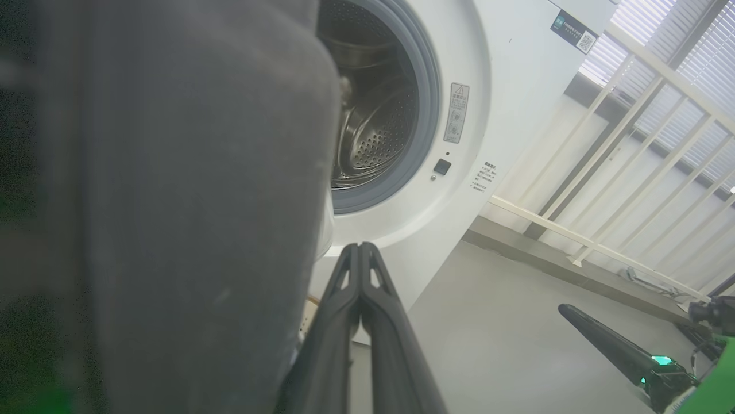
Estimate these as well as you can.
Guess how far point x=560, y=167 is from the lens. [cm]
about 116.0 cm

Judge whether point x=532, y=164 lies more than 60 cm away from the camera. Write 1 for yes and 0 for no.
1

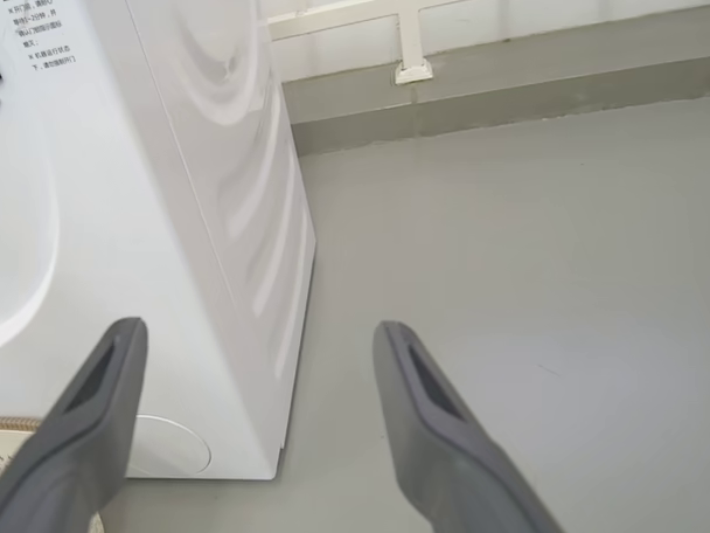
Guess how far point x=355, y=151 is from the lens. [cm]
about 110.8 cm

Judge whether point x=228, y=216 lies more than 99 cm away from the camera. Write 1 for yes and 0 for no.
0

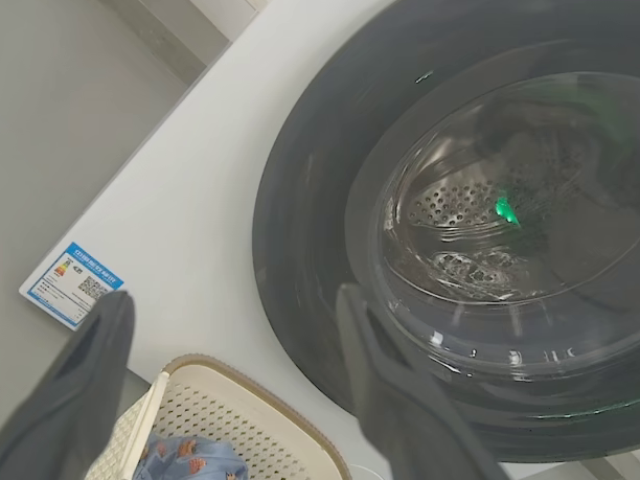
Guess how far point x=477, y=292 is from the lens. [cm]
about 54.1 cm

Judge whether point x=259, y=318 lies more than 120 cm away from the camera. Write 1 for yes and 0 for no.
0

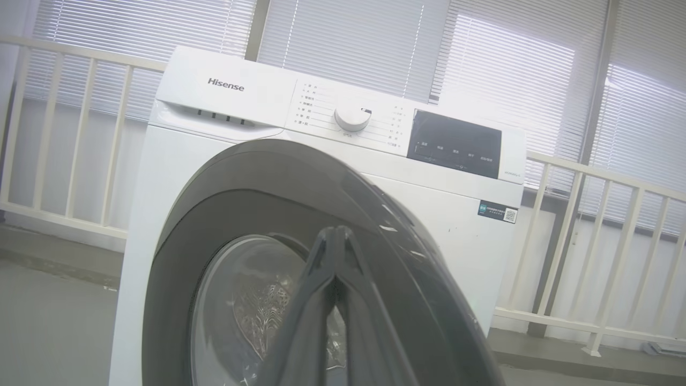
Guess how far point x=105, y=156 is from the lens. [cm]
about 103.6 cm

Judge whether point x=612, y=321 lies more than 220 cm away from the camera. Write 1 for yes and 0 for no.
0

